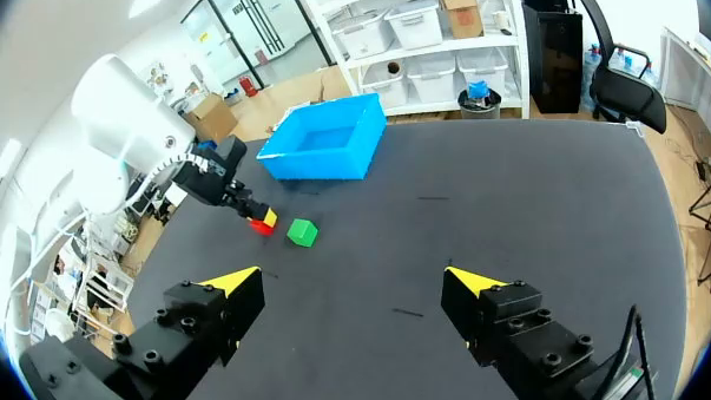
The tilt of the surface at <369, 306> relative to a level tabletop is 0°.
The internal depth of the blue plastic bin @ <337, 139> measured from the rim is 2.7 inches.
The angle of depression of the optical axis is 45°.
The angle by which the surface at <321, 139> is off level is 3°.
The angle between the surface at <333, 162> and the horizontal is 88°.
